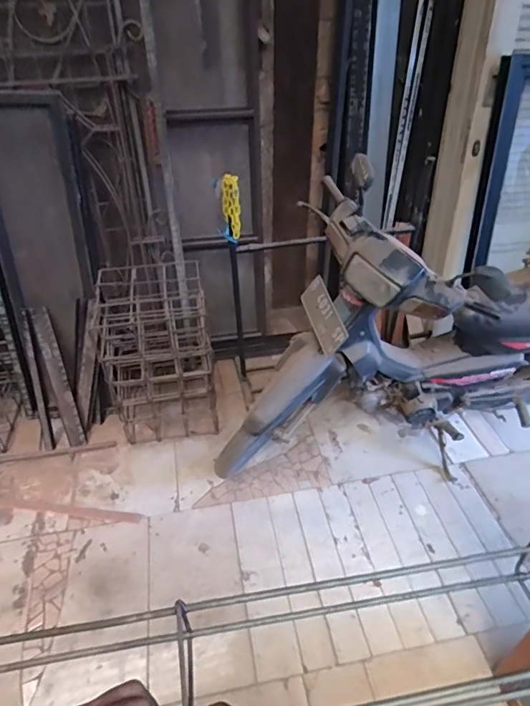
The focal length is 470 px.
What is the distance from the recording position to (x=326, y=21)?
6.993 feet

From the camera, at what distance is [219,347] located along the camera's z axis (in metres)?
2.50

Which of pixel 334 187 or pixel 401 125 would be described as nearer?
pixel 334 187

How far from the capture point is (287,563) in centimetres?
162.4

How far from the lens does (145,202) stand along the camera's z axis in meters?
2.03

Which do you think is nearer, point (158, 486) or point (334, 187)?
point (334, 187)

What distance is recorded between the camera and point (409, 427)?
204.6 centimetres

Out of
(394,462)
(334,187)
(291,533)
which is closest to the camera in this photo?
(334,187)

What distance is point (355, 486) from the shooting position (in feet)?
6.15

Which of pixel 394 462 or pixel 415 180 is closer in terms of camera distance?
pixel 394 462

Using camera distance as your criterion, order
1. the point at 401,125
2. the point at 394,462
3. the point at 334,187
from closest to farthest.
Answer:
1. the point at 334,187
2. the point at 394,462
3. the point at 401,125

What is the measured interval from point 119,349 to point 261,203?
3.390 ft

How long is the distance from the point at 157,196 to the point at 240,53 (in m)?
0.73

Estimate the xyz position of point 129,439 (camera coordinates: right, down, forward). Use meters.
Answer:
(-0.596, 0.381, 2.067)

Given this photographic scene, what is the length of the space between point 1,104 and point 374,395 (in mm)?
1709

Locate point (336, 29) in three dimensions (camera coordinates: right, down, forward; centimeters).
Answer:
(30.7, -137.9, 199.5)

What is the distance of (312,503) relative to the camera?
5.973ft

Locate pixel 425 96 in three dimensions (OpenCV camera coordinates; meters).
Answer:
(0.761, -1.215, 2.215)

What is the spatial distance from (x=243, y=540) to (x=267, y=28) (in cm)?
209.6

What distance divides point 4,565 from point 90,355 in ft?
2.75

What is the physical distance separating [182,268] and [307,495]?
1142 mm

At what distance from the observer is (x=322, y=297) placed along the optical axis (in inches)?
59.45

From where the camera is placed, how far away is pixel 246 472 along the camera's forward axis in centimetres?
194.6
